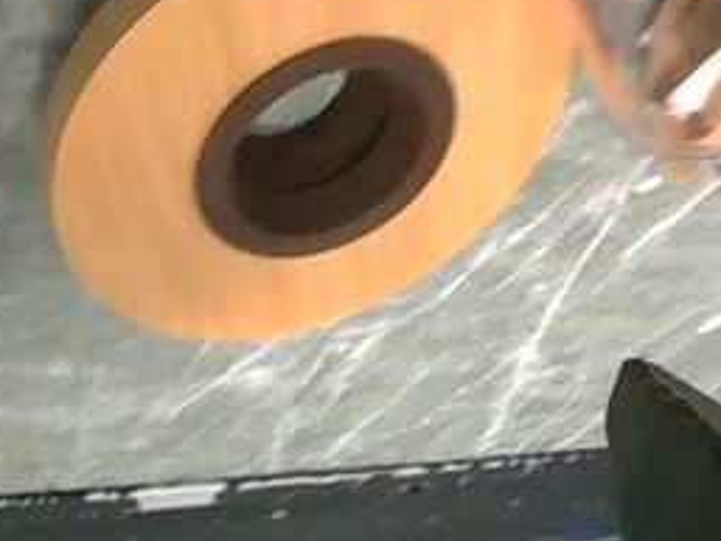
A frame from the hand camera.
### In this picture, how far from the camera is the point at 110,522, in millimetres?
Approx. 381 mm.

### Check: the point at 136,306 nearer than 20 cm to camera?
No.

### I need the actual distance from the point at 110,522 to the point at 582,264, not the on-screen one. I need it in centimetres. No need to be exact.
Approx. 17 cm.

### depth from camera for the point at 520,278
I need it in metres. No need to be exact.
Approx. 0.38 m.

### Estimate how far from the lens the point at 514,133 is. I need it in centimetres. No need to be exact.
Approx. 29 cm.

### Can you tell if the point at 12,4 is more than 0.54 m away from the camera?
No.

